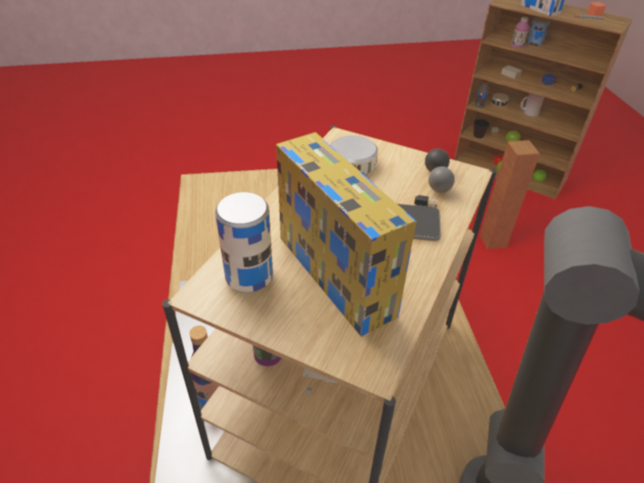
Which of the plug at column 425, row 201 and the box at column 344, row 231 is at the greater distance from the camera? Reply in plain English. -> Of the plug at column 425, row 201 and the box at column 344, row 231, the more remote from the camera is the plug.
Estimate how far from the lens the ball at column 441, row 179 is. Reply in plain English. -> The distance from the camera to the ball at column 441, row 179 is 84.0 cm.
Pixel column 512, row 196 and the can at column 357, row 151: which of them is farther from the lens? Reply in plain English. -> Between pixel column 512, row 196 and the can at column 357, row 151, the more distant from the lens is pixel column 512, row 196.
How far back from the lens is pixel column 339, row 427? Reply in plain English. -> Pixel column 339, row 427 lies at roughly 71.4 cm from the camera.
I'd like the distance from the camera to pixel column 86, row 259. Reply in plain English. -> From the lens, pixel column 86, row 259 is about 229.9 cm away.
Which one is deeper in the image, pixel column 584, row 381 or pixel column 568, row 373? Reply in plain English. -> Of the two, pixel column 568, row 373 and pixel column 584, row 381, the farther is pixel column 584, row 381.
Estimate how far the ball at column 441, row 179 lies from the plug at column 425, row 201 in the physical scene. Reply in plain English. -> The distance from the plug at column 425, row 201 to the ball at column 441, row 179 is 4.6 cm.
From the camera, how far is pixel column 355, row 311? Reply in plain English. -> Judging by eye, pixel column 355, row 311 is 63.6 cm from the camera.
